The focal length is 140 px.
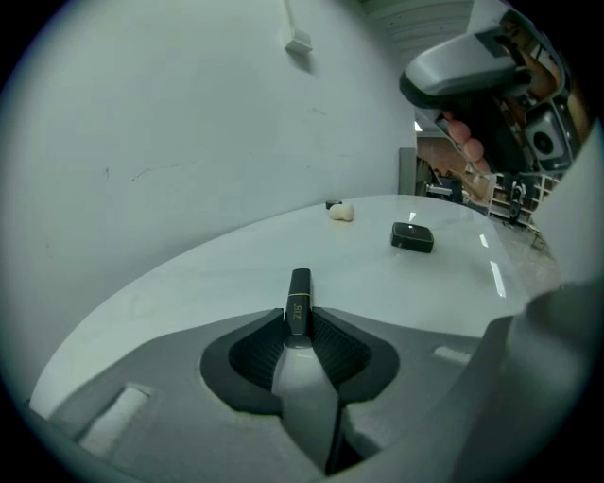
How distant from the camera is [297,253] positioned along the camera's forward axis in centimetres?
21.2

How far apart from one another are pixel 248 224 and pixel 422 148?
5.73 metres

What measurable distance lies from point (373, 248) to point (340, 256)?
5.7 centimetres

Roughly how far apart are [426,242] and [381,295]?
121 mm

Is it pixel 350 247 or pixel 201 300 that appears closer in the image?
pixel 201 300

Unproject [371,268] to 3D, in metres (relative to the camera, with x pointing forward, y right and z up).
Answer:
(0.164, 0.086, -0.034)

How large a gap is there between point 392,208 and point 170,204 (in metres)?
0.56

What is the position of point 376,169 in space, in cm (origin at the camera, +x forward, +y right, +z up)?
(71.8, 43.1, 41.4)

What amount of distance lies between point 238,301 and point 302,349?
0.267ft

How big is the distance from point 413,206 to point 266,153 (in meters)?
0.47

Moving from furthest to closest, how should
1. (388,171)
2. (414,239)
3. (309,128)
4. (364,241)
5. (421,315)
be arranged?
(388,171)
(309,128)
(364,241)
(414,239)
(421,315)

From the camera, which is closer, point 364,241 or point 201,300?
point 201,300

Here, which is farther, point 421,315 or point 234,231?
point 234,231

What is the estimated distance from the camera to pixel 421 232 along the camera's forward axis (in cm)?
18.8

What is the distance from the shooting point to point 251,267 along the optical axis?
0.19 metres

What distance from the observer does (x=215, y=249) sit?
0.819 ft

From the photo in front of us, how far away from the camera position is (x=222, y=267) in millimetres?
195

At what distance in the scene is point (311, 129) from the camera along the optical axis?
0.38 meters

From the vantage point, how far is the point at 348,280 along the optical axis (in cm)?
15.3

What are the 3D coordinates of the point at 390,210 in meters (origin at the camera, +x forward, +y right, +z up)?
(0.364, 0.253, 0.088)

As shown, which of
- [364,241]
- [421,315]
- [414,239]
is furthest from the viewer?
[364,241]

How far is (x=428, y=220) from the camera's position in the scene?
278 mm

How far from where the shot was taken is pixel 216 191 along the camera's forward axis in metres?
0.28
